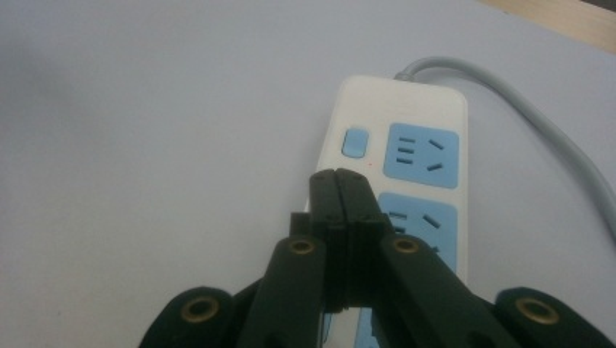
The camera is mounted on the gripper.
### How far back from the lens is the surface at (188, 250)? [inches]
6.5in.

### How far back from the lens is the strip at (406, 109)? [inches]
6.7in.

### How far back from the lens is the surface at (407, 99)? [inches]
6.9in.

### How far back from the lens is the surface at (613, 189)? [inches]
6.8in.

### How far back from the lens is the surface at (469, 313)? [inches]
2.0in.

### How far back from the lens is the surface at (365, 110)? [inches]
6.8in.

